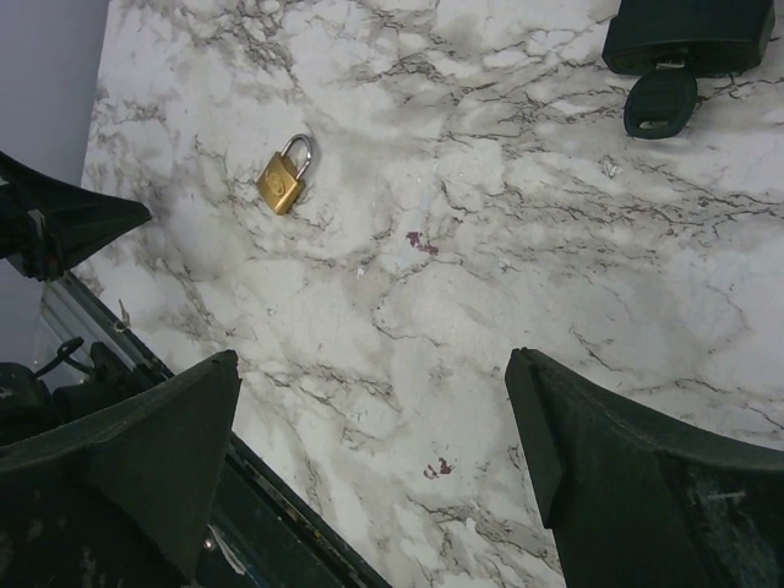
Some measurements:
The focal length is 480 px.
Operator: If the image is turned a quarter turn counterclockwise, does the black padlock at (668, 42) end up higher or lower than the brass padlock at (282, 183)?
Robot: Higher.
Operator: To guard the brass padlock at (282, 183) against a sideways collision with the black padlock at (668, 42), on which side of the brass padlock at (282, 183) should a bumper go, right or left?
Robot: Right.
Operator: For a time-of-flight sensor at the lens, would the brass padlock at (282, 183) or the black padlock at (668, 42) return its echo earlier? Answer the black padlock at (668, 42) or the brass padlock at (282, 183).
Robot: The black padlock.
